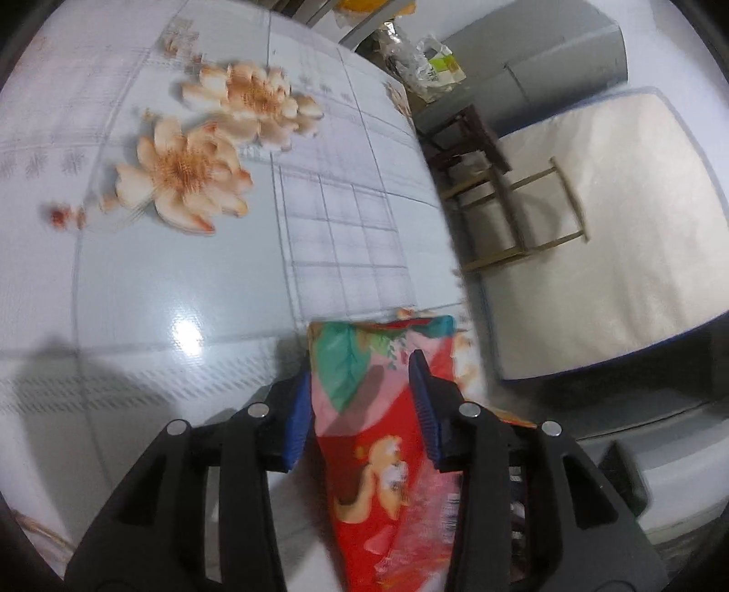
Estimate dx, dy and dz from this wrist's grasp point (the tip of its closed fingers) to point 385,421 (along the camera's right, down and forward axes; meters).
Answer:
(0.010, 0.031, 0.000)

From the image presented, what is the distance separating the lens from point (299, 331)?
12.3 cm

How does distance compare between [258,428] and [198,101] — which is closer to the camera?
[258,428]

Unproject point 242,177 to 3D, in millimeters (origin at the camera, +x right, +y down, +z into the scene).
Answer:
(-62, -57, 122)

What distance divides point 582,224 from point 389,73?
1.14m

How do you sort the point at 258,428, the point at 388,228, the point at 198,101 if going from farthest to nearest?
the point at 388,228 > the point at 198,101 > the point at 258,428

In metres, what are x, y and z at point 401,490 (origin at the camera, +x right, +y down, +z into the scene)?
(0.020, 0.115, 0.130)

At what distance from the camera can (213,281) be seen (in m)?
0.10

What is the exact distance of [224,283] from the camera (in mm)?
104

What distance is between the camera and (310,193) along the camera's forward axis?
0.15 metres

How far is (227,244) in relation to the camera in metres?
0.11

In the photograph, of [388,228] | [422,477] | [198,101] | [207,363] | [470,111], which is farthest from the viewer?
[470,111]

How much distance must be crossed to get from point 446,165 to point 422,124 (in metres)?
0.30

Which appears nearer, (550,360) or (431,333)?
(431,333)

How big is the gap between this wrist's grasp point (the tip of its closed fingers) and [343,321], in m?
0.03

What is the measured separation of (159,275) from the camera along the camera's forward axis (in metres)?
0.08

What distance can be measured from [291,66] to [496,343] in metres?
1.60

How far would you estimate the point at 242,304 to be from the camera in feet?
0.35

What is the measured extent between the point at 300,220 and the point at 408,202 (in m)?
0.11

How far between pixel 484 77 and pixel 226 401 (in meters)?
1.80

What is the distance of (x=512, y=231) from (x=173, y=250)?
114.7 centimetres

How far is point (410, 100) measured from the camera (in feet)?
3.60

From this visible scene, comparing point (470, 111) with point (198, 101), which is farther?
point (470, 111)

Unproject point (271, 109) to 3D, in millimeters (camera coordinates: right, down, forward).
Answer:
(-62, -119, 149)

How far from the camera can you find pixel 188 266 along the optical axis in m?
0.09

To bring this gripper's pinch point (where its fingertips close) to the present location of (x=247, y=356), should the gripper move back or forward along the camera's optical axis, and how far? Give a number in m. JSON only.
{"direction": "back", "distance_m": 0.028}

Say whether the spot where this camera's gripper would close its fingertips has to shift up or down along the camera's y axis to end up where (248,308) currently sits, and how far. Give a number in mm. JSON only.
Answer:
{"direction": "up", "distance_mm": 27}
